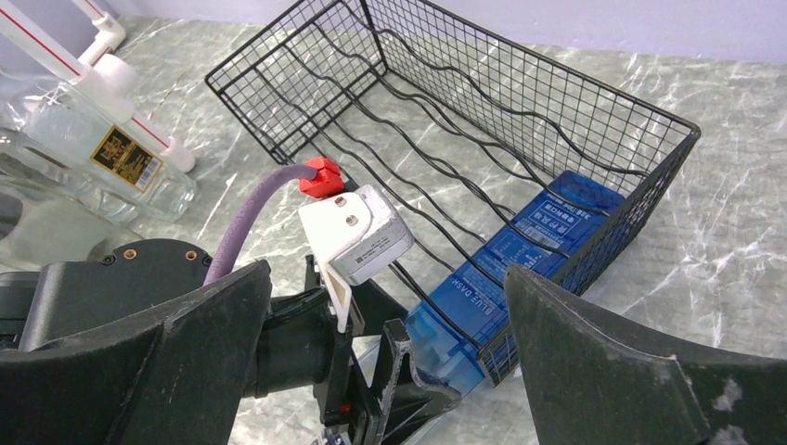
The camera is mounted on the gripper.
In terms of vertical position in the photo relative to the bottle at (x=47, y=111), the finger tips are further down.
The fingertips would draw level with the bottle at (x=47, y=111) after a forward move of 24 cm.
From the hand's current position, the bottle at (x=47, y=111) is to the left.
